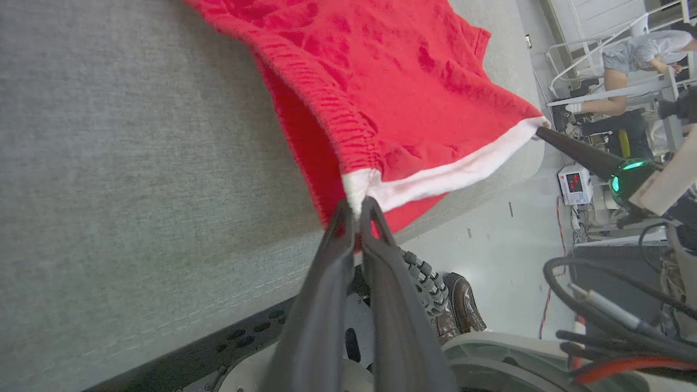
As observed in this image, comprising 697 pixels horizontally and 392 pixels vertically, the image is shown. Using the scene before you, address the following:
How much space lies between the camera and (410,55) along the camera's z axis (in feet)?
0.766

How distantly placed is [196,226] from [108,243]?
0.098 feet

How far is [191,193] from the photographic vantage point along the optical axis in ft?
0.373

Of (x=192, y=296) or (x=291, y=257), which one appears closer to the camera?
(x=192, y=296)

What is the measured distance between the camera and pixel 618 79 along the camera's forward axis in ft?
6.642

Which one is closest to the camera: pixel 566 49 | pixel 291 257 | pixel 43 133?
pixel 43 133

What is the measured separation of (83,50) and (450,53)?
0.284 m

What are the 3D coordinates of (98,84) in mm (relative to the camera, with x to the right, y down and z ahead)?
(-94, -39, 98)

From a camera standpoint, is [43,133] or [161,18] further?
[161,18]

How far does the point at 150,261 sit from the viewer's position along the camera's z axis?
10.3cm

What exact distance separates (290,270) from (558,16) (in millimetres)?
3955

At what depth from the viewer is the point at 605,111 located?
219.4cm

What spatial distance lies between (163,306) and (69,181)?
2.27 inches

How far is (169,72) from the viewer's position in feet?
0.371

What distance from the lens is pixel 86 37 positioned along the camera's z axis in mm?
96

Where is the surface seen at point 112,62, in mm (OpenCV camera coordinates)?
(-91, -49, 102)

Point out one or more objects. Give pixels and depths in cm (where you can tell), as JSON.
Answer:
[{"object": "person", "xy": [636, 49], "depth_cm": 191.1}, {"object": "knobbly tyre", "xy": [427, 282]}, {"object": "brown boot", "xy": [463, 311]}]

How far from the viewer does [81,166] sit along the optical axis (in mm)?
93
